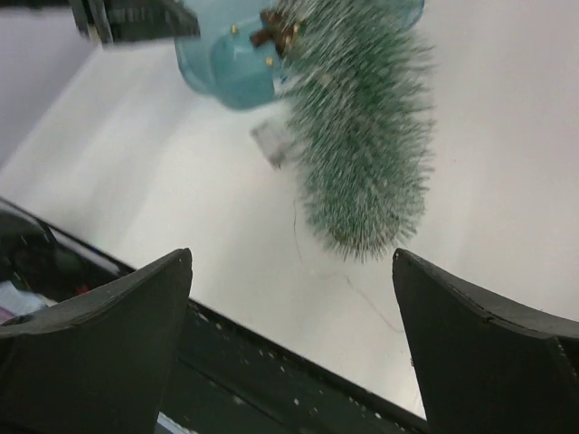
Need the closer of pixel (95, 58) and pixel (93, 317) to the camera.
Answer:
pixel (93, 317)
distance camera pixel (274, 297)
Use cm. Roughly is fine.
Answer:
45
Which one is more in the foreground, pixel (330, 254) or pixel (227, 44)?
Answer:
pixel (330, 254)
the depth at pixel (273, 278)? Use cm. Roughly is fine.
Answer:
46
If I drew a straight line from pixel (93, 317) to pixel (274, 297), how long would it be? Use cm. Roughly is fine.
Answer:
38
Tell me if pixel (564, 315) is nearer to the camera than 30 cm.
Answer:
No.
